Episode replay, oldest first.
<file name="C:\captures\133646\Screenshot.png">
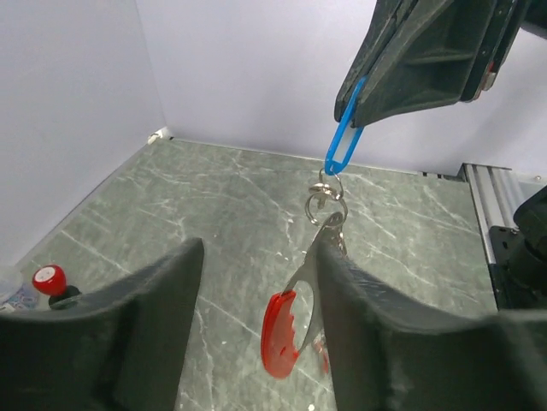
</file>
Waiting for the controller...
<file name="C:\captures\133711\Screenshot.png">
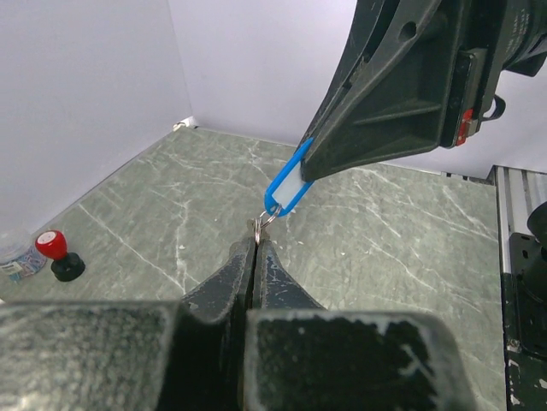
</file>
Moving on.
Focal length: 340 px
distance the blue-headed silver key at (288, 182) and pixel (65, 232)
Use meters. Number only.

0.543

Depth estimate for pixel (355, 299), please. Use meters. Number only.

0.442

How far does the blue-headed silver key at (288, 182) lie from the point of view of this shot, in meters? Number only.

0.172

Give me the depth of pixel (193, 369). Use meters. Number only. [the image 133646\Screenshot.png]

0.405

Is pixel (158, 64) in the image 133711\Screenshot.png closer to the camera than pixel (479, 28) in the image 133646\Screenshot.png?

no

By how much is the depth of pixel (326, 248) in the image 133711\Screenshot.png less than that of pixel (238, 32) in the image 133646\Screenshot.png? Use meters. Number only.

0.149

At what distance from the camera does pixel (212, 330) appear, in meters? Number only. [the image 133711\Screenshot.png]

0.042

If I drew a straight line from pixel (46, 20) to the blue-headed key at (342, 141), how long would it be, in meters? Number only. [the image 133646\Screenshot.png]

0.594

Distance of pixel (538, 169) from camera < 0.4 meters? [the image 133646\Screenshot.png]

no

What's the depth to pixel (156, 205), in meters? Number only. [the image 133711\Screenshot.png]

0.614

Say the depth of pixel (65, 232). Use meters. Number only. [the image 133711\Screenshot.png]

0.571

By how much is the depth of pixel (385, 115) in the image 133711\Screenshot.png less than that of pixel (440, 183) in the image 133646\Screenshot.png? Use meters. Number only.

0.497

